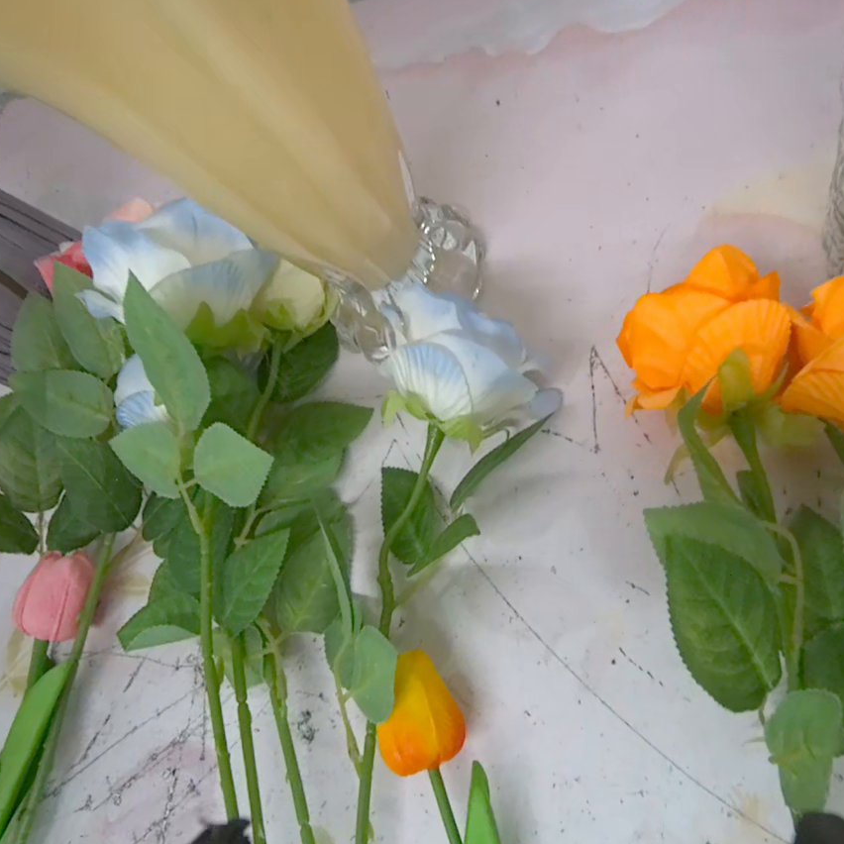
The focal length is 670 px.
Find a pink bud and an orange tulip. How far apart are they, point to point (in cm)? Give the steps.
Pink bud: pixel (52, 593), depth ≈ 34.0 cm
Orange tulip: pixel (418, 712), depth ≈ 26.2 cm
Gap in the image plane ≈ 20.1 cm
Depth gap = 34.0 - 26.2 = 7.8 cm
Total distance = √(gap in the image plane² + depth gap²) = √(20.1² + 7.8²) = 21.6 cm
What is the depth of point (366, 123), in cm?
25.7
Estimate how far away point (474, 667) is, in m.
0.292
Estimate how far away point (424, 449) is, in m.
0.333
